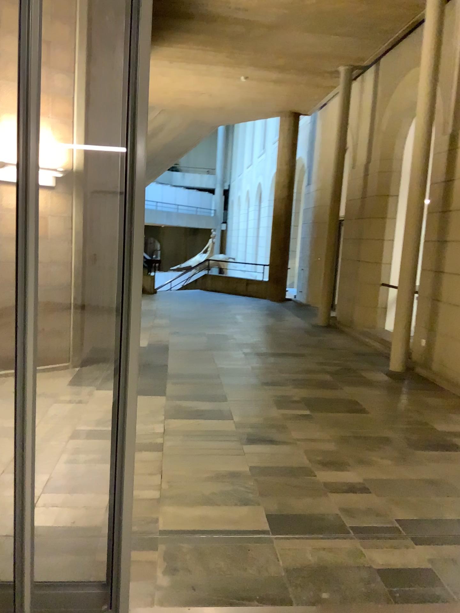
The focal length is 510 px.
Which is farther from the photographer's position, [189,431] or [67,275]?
[189,431]

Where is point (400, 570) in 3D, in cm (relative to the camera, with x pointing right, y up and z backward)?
(83, -129, -251)

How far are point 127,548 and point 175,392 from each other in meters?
3.10

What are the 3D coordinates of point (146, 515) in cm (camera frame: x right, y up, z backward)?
(-47, -117, -287)

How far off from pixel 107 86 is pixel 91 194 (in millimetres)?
383

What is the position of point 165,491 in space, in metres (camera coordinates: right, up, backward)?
(-0.39, -1.13, -3.14)

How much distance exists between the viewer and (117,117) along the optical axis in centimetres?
181

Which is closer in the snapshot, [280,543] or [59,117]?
[59,117]

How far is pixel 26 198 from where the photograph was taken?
4.73ft

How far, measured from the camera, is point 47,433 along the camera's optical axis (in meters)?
1.64

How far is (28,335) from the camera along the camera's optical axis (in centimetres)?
150

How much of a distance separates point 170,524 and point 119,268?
165cm

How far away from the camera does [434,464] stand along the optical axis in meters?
3.79

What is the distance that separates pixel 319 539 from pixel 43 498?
1.62m

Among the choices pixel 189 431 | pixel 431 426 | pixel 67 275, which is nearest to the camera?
pixel 67 275

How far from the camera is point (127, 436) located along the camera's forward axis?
1.84 metres

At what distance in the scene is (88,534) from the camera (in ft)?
8.48

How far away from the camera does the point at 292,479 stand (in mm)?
3395

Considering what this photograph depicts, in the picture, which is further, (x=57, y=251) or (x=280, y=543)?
(x=280, y=543)

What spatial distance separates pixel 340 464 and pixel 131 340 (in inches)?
95.0

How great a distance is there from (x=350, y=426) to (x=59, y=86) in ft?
12.2

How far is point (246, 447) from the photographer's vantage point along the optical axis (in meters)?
3.86

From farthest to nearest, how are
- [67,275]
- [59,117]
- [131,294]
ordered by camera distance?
[131,294] → [67,275] → [59,117]
